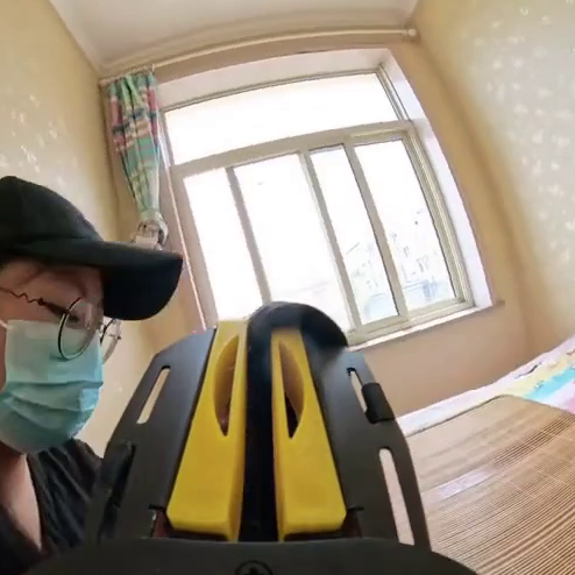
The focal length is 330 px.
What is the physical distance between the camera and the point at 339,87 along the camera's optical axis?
2.440m

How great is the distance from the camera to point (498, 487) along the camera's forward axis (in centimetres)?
67.0

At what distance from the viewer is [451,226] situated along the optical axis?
2.176m

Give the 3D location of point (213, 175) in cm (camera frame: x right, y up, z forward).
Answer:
(-50.2, 79.2, 220.0)

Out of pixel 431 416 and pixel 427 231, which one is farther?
pixel 427 231

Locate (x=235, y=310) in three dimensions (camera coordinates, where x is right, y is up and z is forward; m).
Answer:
(-0.322, -0.140, 2.017)

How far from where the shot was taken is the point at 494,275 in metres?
1.916

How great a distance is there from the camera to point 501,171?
1890 millimetres

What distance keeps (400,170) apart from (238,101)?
1339 millimetres

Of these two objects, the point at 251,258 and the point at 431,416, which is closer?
the point at 431,416

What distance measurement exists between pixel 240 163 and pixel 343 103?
39.45 inches

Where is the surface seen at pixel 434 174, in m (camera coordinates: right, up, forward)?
(1.084, 0.844, 2.241)

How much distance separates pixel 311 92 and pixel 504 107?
4.711 feet

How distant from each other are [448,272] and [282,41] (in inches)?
84.29

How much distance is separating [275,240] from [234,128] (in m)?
0.947

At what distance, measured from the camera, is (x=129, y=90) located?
2.032 meters

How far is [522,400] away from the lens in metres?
1.059

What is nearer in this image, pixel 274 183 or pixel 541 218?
pixel 541 218

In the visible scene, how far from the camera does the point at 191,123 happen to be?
228.9 cm

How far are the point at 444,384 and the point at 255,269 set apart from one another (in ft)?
4.453

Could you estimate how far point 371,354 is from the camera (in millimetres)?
1837
